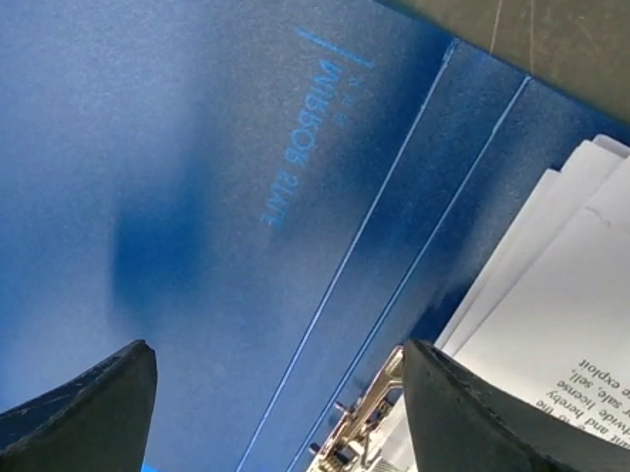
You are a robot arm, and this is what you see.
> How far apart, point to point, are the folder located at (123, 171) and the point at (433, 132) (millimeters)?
114 mm
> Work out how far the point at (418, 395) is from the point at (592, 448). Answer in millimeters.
56 mm
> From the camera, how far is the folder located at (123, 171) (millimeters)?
200 mm
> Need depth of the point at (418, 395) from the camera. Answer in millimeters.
133 mm
